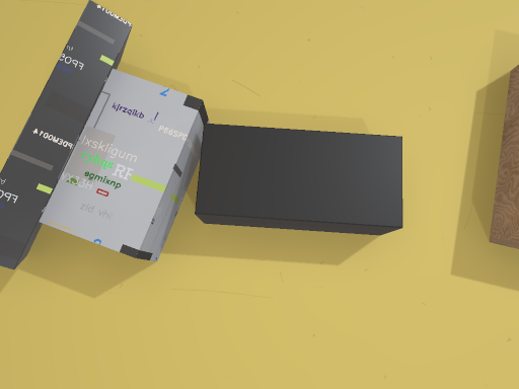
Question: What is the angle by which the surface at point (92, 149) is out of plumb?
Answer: Around 90 degrees.

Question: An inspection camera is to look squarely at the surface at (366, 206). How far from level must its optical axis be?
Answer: Around 90 degrees.

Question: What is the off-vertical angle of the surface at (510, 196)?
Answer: Around 0 degrees.

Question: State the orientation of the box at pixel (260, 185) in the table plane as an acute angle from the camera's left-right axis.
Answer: Around 4 degrees.

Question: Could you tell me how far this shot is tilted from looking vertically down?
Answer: Around 12 degrees.

